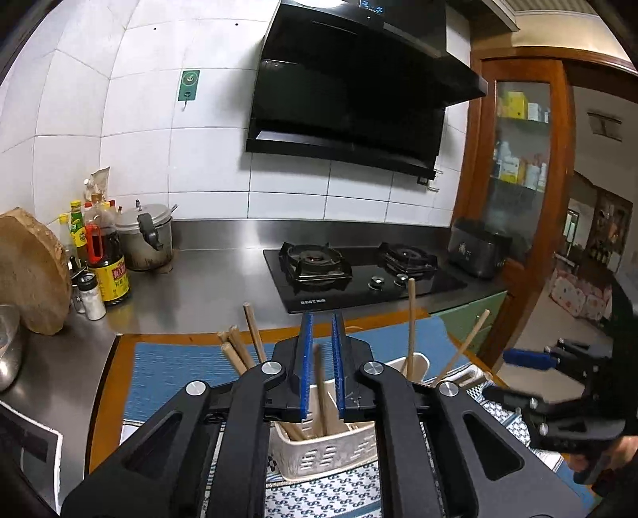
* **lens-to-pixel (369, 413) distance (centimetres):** 6.4
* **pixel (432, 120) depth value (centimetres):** 95.8
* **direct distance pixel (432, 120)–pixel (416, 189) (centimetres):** 37.7
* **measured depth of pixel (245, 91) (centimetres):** 73.8
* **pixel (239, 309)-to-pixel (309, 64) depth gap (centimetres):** 10.6
